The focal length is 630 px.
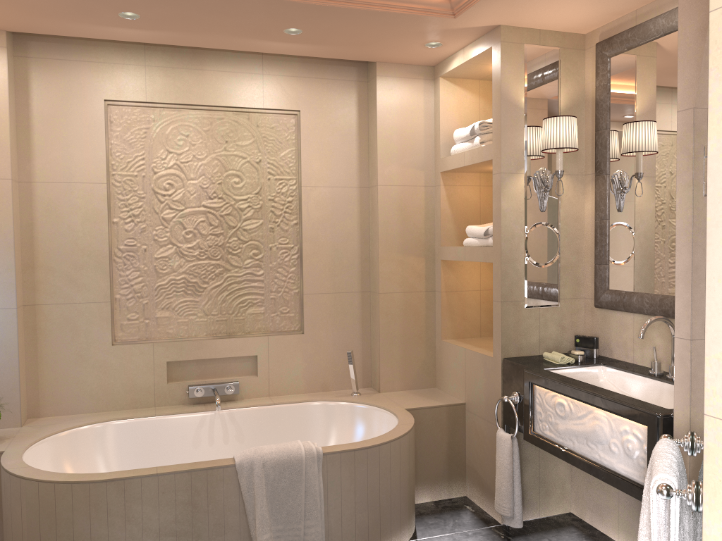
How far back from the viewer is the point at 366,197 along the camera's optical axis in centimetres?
383

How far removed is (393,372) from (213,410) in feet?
3.51

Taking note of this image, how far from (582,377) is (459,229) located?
1.23 m

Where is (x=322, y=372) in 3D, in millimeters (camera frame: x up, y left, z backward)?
(-617, 233, -3787)

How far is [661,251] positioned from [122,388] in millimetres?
2812

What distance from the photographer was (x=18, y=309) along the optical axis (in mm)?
3148

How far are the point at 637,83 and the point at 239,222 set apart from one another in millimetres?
2191

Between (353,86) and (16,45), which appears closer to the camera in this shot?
(16,45)

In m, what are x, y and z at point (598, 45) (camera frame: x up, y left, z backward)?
(1.10, -1.17, -3.07)

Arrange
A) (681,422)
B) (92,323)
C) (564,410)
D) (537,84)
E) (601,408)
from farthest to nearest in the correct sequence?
1. (92,323)
2. (537,84)
3. (564,410)
4. (601,408)
5. (681,422)

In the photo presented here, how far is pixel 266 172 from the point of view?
3656 millimetres

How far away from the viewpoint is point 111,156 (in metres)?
3.39

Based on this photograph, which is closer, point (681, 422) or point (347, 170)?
point (681, 422)

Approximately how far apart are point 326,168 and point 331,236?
41 cm

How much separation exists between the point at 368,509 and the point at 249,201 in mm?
1821

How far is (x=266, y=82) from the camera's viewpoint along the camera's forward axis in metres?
3.61

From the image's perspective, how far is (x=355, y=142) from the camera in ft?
12.4

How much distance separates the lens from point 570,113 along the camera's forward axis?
3.20 metres

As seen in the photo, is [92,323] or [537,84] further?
[92,323]

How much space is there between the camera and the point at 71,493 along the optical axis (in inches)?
95.1

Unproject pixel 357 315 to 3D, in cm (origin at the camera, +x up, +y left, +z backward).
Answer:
(-28, 2, -384)

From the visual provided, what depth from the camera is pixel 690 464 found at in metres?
1.54

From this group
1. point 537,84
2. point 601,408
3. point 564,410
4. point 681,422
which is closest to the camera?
point 681,422
